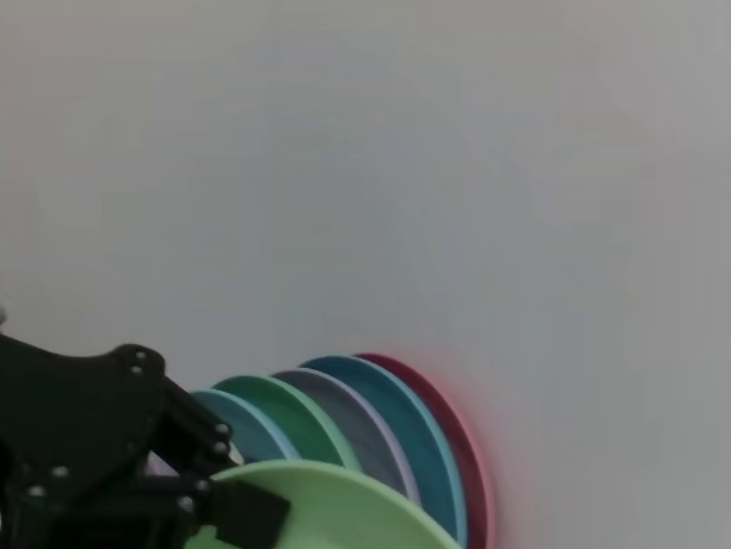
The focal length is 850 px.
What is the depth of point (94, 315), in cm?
85.9
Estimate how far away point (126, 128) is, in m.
0.780
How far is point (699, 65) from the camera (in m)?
0.439
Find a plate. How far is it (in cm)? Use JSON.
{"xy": [424, 442], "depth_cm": 53.2}
